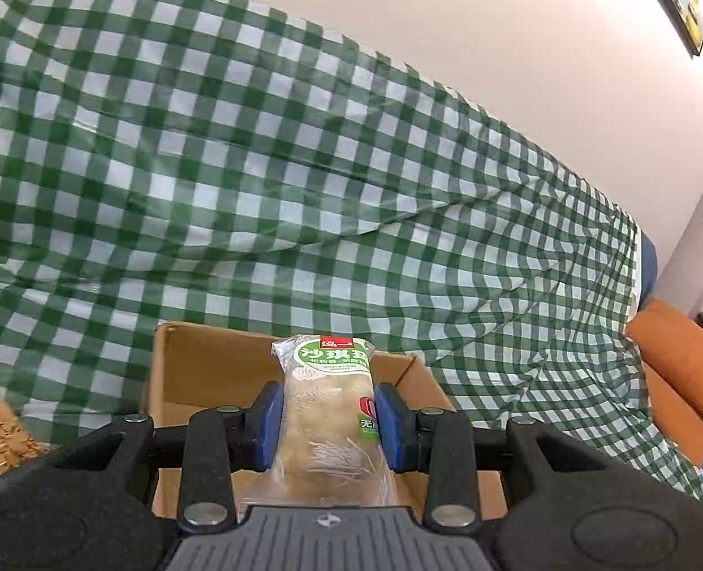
the orange cushion seen at (682, 371) camera depth - 0.949 metres
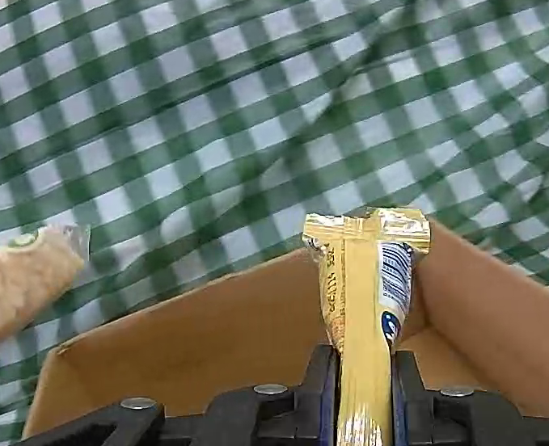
the spot at (162, 279) camera depth - 0.642 metres
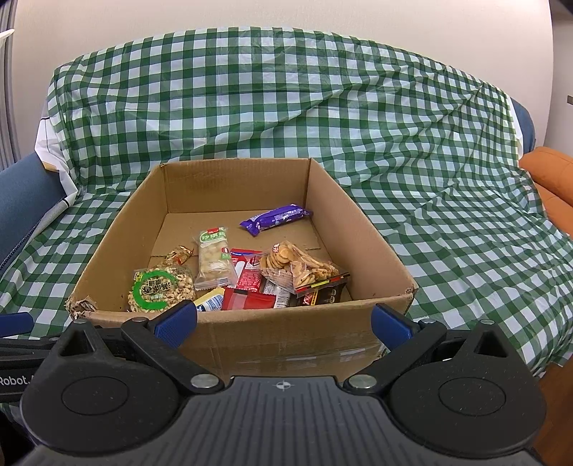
the green-and-white checked cloth seen at (430, 143) camera depth - 0.708 metres
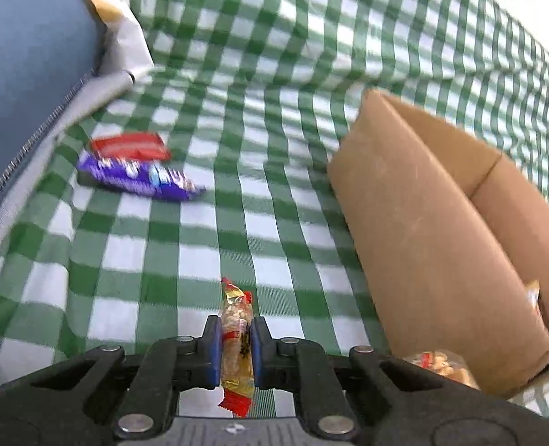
the checked cloth seen at (164, 256) camera depth - 0.251 metres
